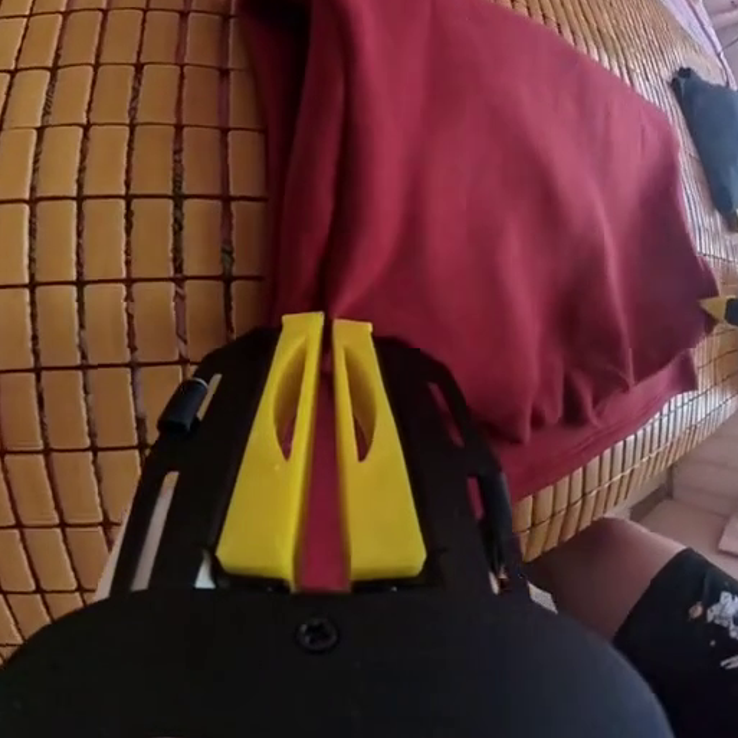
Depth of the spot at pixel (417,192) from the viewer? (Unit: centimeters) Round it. 19 centimeters
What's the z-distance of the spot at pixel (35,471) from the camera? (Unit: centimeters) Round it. 15 centimeters
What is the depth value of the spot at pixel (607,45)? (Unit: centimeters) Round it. 35 centimeters
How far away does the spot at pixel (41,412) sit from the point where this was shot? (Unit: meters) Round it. 0.15 meters
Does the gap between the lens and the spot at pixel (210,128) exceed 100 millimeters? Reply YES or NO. YES
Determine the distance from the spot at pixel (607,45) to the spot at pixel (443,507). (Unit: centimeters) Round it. 59 centimeters
